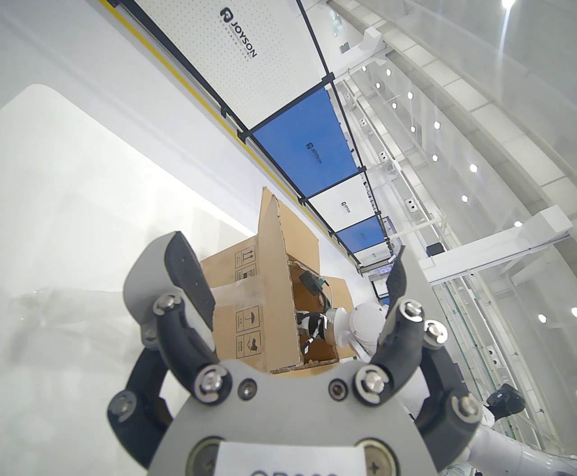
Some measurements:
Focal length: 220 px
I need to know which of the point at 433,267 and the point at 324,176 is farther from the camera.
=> point at 433,267
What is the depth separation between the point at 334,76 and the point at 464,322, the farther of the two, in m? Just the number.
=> 3.94
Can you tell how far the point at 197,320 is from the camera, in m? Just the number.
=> 0.09
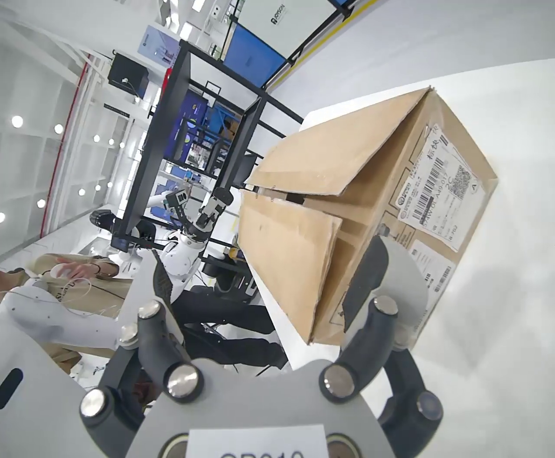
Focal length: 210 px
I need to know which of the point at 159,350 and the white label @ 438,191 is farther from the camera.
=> white label @ 438,191
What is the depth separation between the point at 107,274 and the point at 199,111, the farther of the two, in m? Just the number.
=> 2.09
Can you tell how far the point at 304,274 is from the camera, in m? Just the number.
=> 0.20
